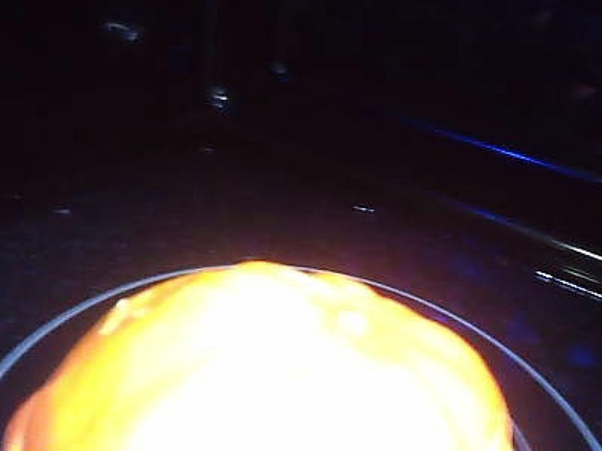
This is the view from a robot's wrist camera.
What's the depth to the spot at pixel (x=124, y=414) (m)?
0.084

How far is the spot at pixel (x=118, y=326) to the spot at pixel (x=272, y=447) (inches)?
1.2

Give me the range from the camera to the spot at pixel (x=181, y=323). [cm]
9.2

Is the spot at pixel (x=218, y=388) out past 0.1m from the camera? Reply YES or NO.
NO.

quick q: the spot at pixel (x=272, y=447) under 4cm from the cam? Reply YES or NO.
NO.

